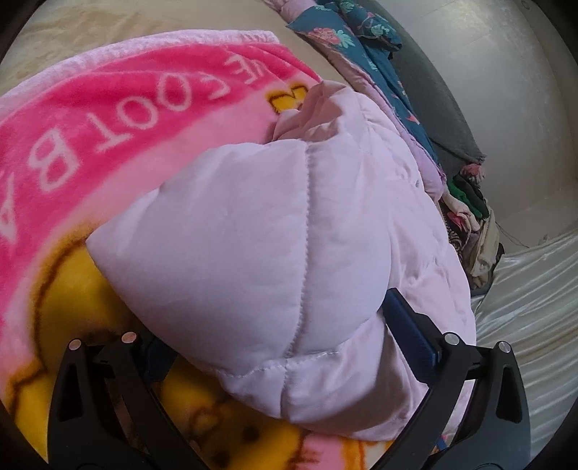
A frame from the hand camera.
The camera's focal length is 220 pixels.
### Estimate depth: the spot at x=117, y=220. A rough figure will do.
62 millimetres

### Tell me if the spot at x=265, y=257 is nearer to the camera than 30 millimetres. Write 1 for yes and 0 for no.
0

### Between the spot at x=117, y=220 and the spot at x=459, y=110, what's the distance? A rough figure will do.
2232 millimetres

